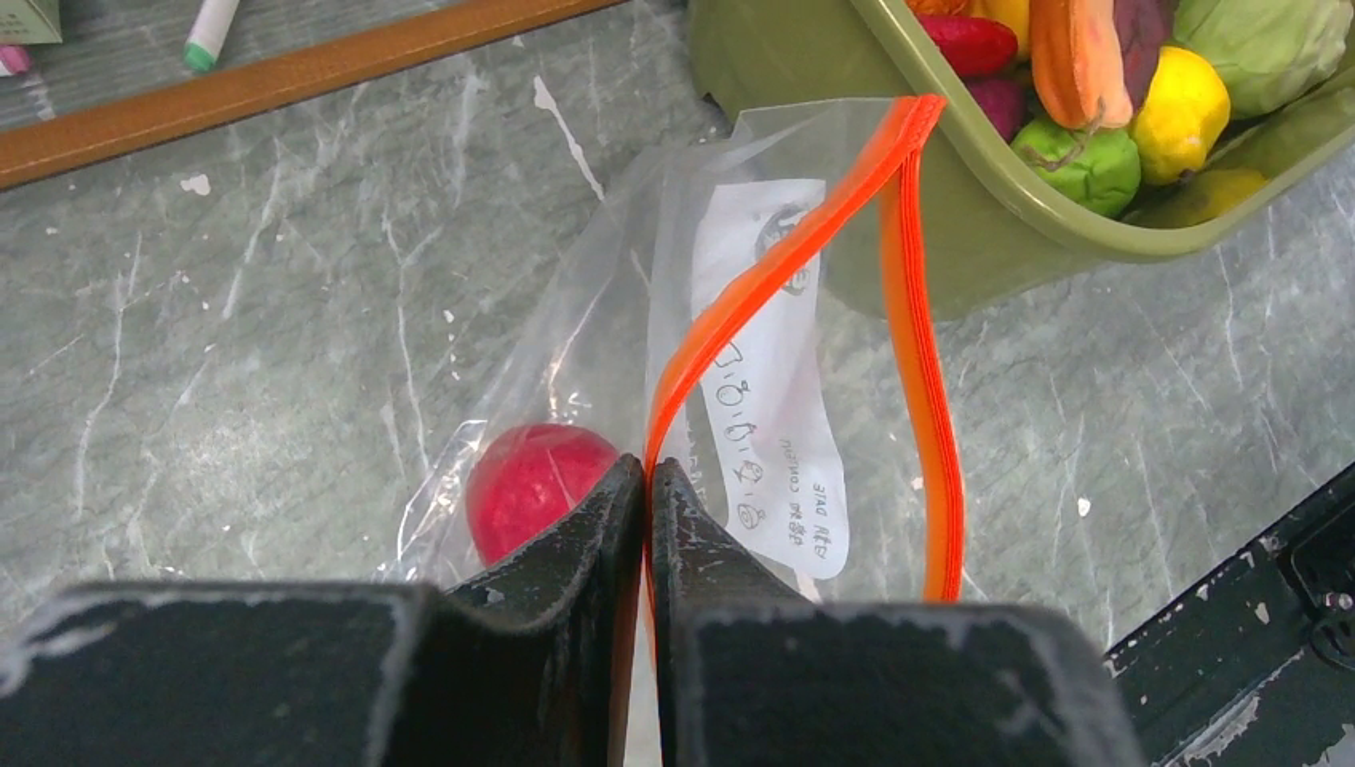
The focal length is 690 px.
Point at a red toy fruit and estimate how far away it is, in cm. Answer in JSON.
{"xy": [528, 480], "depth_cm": 27.1}
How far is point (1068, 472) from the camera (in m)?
0.400
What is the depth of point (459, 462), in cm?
33.1
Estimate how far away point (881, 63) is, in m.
0.249
